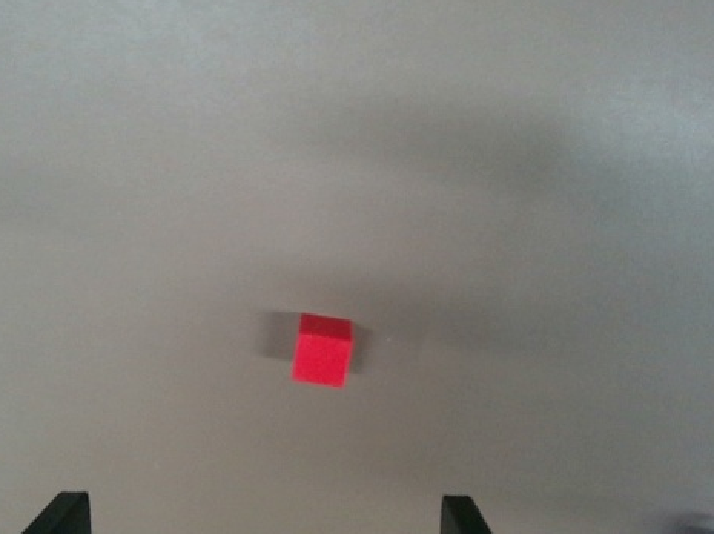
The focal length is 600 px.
Please work out how wide the red cube at <324, 346> is. (in cm)
=> 3.5 cm
How far away from the viewer does the red cube at <324, 346> sit in cm?
=> 37.4 cm
